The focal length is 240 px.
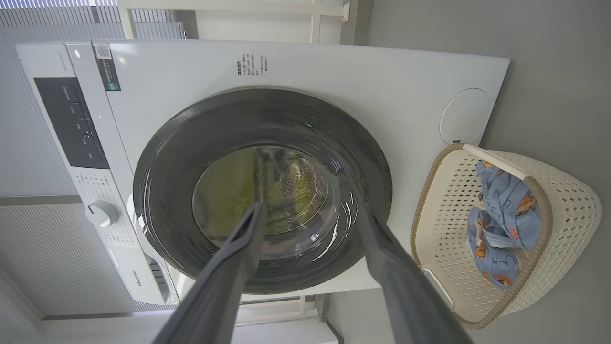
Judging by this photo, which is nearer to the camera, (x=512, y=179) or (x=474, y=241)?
(x=512, y=179)

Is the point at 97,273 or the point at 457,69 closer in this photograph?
the point at 457,69

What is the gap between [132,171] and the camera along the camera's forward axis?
41.5 centimetres

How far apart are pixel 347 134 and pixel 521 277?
305 millimetres

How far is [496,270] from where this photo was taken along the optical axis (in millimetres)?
365

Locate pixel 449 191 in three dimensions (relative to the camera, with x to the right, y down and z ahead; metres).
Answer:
(0.301, 0.003, 0.490)

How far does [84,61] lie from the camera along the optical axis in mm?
325

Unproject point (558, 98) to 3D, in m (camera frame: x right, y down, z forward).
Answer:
(0.406, -0.148, 0.357)

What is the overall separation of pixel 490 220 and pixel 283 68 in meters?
0.430

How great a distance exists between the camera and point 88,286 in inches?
78.22

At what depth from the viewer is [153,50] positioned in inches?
13.03

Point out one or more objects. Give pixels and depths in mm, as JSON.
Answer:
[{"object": "dial", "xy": [101, 213], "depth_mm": 438}]

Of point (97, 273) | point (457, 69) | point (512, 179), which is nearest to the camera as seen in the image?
point (512, 179)

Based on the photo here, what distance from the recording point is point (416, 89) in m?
0.408

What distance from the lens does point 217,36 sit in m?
1.198

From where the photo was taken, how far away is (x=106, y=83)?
34.2 centimetres

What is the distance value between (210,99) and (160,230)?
0.858 ft

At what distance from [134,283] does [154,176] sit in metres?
0.362
